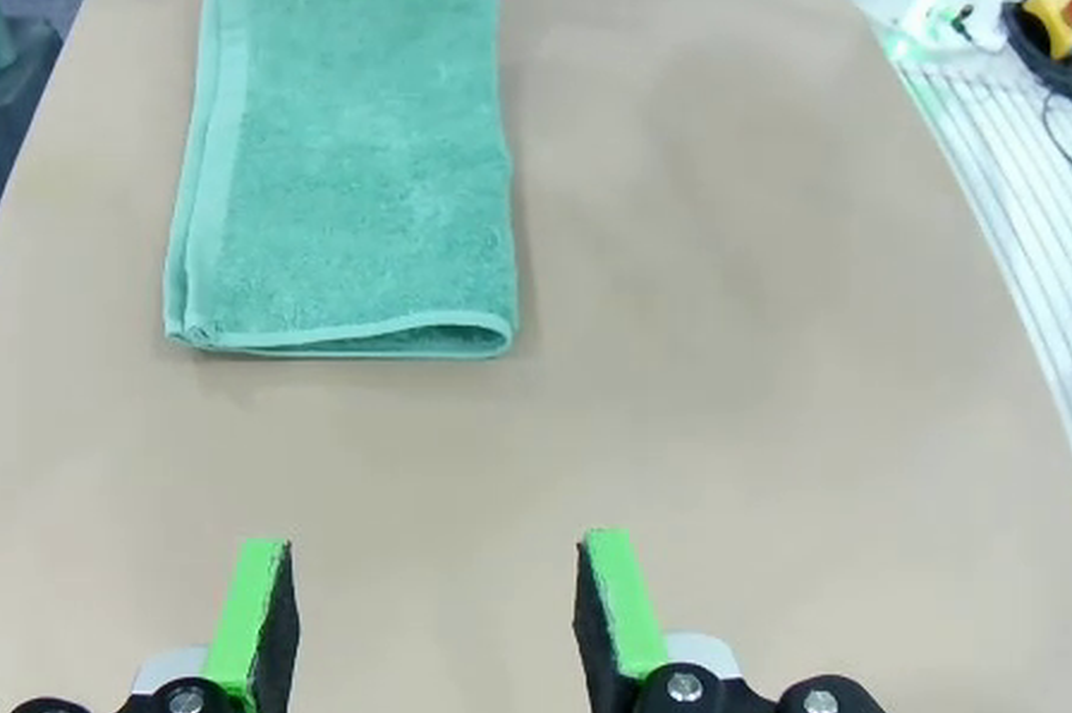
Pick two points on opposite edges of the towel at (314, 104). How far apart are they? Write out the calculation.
Actual size ≈ 18.1 cm
Edges: (192, 104), (498, 104)
Size in the image = 498 - 192 = 306 px
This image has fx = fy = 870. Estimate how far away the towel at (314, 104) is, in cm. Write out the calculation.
Distance from the camera = focal length × actual size / size in the image = 870 × 18.1 / 306 = 51.5 cm
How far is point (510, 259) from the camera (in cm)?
42.2
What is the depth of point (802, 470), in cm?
38.1
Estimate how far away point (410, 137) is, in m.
0.474
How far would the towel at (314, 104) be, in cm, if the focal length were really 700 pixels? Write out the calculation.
Distance from the camera = focal length × actual size / size in the image = 700 × 18.1 / 306 = 41.4 cm
